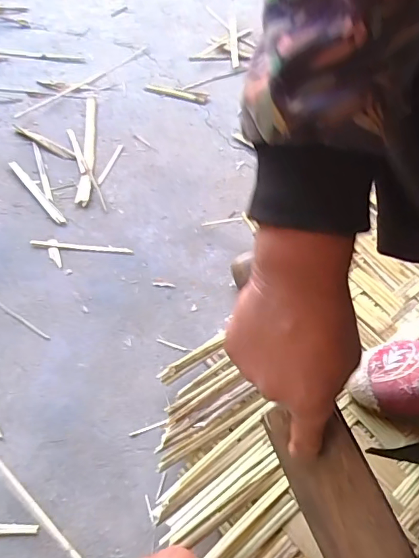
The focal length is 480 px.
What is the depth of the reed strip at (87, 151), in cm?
75.4
